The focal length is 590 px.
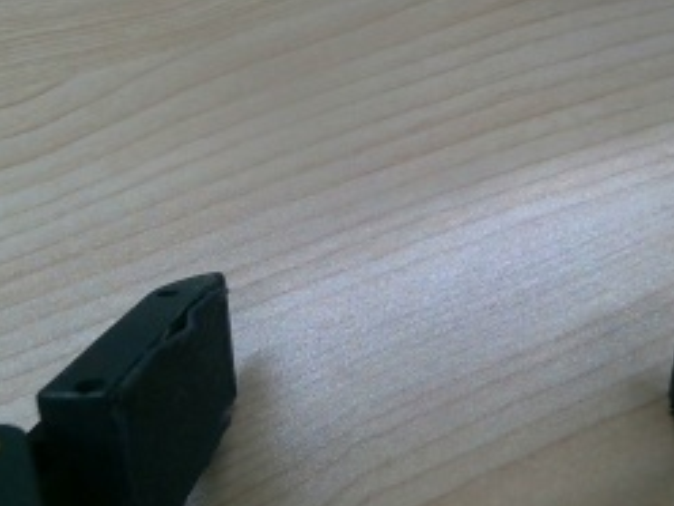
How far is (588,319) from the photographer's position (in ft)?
0.348

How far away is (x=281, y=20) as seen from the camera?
0.508 ft

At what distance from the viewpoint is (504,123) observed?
0.132 meters

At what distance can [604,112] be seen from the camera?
0.131 metres

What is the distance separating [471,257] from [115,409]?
74 millimetres

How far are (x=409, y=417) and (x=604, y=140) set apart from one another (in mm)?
76

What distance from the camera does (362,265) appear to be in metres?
0.116

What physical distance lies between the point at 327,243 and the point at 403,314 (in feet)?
0.071

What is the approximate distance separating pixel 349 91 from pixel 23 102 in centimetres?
7.7

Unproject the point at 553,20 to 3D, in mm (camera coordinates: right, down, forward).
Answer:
(55, -59, 148)

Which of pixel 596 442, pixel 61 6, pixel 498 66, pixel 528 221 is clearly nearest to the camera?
pixel 596 442

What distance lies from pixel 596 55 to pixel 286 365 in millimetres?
105

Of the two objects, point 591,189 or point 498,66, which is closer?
point 591,189

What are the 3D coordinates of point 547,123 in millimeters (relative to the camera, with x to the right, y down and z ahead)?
(48, -29, 131)

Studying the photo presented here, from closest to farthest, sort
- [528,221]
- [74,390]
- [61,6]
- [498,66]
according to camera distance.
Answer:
[74,390], [528,221], [498,66], [61,6]

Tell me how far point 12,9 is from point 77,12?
17 mm

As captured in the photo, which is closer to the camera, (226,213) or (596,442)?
(596,442)

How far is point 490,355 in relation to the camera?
4.12 inches

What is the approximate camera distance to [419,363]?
0.105m

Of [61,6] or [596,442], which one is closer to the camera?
[596,442]

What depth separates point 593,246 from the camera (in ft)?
0.374

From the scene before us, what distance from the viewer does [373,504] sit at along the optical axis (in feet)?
0.308

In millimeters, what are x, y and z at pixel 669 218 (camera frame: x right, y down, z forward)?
(69, -7, 115)
